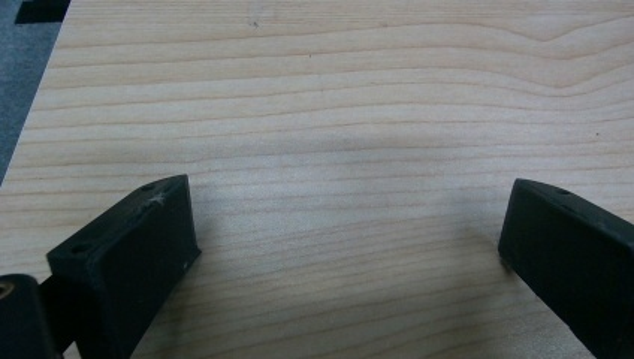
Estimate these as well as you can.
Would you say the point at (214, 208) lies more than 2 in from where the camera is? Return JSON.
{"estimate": true}
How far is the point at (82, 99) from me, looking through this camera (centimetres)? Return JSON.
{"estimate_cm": 12.3}
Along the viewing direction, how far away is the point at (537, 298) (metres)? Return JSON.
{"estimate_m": 0.092}
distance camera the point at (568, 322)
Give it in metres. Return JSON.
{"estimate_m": 0.068}
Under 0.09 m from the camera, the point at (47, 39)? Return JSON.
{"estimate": false}
